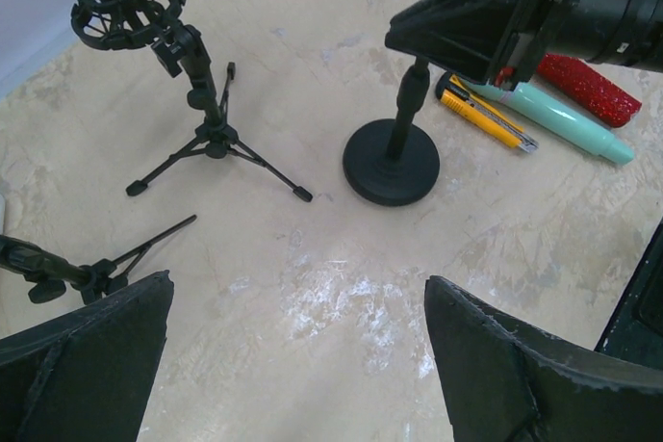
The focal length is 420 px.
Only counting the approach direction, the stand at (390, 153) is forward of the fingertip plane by 11 inches.
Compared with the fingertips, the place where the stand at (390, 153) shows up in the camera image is higher.
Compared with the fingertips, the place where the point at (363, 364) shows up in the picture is lower.
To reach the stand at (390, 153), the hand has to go right.
